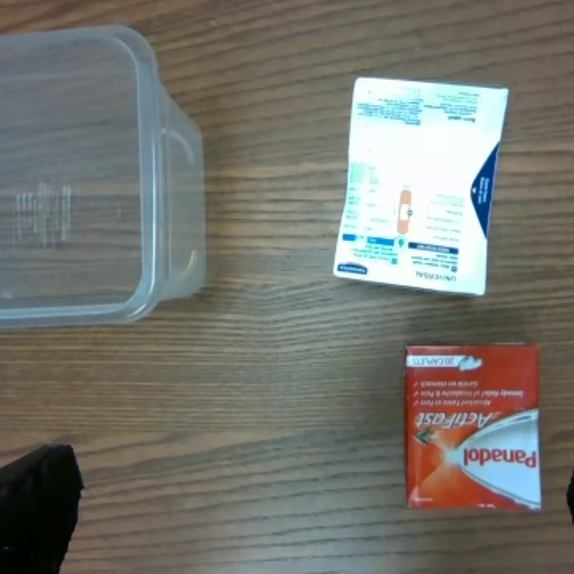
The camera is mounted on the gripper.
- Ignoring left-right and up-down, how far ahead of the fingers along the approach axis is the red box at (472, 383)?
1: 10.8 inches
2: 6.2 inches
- 2
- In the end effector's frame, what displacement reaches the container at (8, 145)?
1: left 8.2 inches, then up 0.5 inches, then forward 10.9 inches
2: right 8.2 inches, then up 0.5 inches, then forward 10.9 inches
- 1
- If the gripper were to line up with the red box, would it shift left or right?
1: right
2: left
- 1
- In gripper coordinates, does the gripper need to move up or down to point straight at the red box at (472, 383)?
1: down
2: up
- 1
